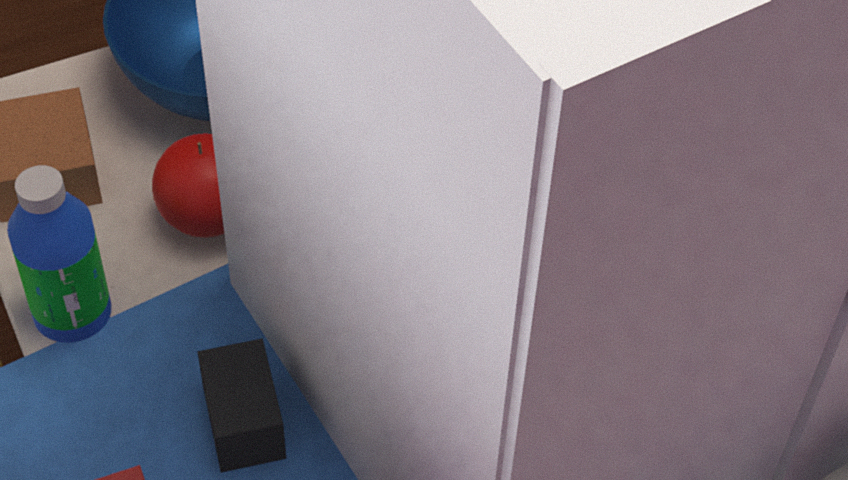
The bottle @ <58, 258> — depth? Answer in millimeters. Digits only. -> 996
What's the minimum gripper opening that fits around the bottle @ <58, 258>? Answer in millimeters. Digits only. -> 54
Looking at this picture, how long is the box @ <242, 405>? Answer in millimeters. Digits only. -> 81
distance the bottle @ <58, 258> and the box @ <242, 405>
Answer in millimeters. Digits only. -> 154
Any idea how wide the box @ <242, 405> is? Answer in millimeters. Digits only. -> 45
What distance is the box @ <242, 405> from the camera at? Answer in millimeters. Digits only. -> 986
